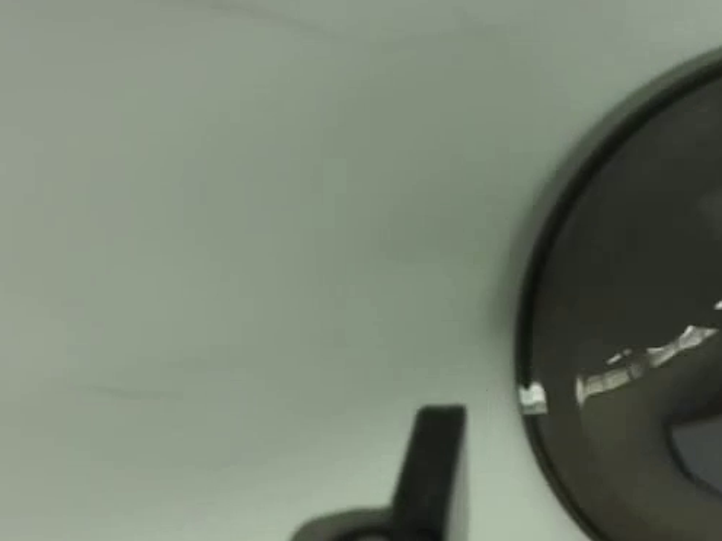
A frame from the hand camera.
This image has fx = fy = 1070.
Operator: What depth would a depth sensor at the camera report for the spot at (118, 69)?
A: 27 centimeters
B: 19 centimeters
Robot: B: 19 centimeters
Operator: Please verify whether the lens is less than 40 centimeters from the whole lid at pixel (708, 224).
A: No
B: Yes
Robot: B: Yes
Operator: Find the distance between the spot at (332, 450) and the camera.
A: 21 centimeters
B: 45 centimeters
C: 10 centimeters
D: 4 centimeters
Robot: A: 21 centimeters
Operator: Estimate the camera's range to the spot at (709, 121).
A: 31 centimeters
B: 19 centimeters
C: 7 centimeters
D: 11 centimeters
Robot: B: 19 centimeters
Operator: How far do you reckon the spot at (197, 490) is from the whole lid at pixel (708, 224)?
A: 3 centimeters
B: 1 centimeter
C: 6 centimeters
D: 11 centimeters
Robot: D: 11 centimeters
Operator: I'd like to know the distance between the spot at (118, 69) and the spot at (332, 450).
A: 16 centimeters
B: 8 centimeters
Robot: B: 8 centimeters
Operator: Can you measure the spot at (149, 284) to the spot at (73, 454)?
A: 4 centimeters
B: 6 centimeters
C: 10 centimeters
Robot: A: 4 centimeters
